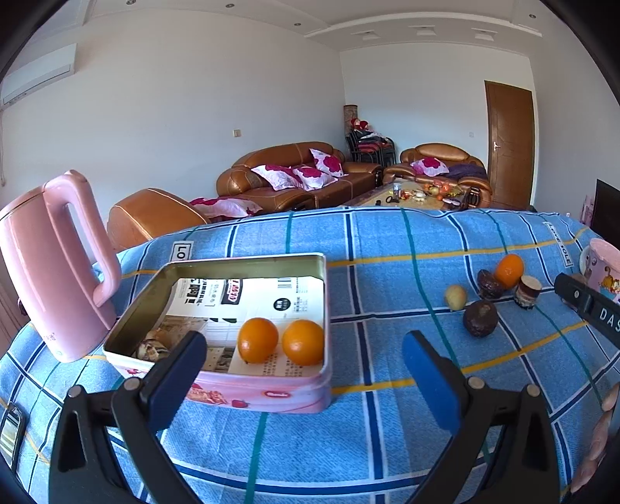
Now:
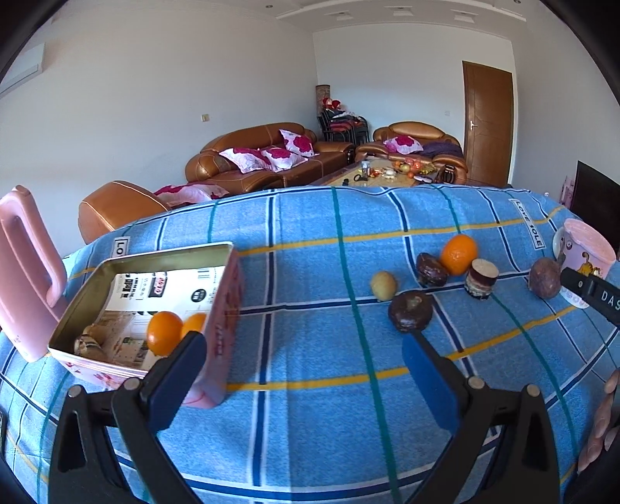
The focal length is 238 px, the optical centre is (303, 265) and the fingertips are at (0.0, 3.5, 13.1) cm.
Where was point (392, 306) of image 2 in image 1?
[467, 314]
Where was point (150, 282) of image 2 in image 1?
[222, 289]
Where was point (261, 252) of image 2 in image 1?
[342, 265]
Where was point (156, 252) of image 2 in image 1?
[233, 259]
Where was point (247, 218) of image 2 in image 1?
[326, 232]
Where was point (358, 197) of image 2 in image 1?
[425, 219]
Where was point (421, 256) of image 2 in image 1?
[482, 272]
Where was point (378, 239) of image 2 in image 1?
[444, 257]
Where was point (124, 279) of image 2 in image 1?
[189, 284]
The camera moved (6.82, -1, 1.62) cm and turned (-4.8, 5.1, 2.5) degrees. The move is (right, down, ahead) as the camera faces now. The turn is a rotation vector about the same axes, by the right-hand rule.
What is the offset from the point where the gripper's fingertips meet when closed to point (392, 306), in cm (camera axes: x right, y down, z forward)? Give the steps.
Match in image 1: (467, 314)
Lens distortion: too large to triangulate
Depth: about 18.3 cm
Right of the camera: about 7.3 cm
Down from the camera: about 3.4 cm
From the fingertips = (right, down, depth) - fingertips = (7.3, 3.4, 18.3) - (0.0, 3.5, 13.1) = (7.3, -0.1, 5.2) cm
Would the fingertips close on that exact spot? no
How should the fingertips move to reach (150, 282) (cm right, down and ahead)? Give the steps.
Match in image 1: (222, 289)
Lens distortion: too large to triangulate
Depth: about 25.0 cm
Right of the camera: about -18.8 cm
Down from the camera: about 2.1 cm
From the fingertips = (right, down, depth) - fingertips = (-18.8, 2.1, 25.0) - (0.0, 3.5, 13.1) = (-18.8, -1.4, 11.9) cm
Would the fingertips close on that exact spot? no
